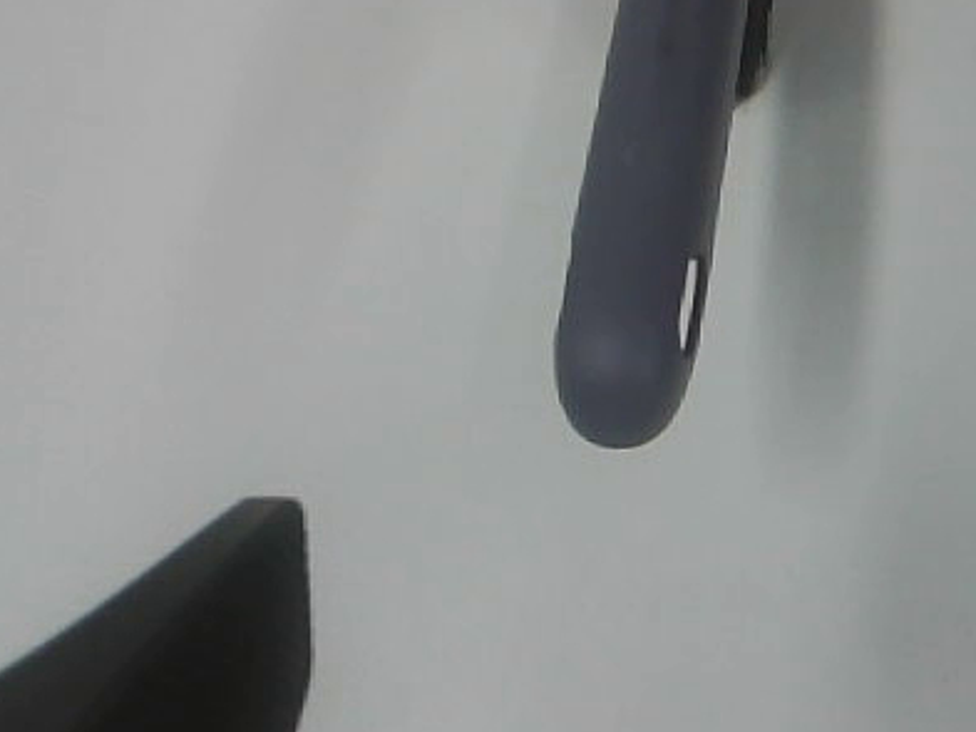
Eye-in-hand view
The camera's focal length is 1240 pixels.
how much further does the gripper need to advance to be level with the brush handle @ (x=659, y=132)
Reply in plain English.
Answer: The brush handle @ (x=659, y=132): 14.7 cm.
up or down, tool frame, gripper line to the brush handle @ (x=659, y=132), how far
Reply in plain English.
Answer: Around 0.6 cm up, I think.
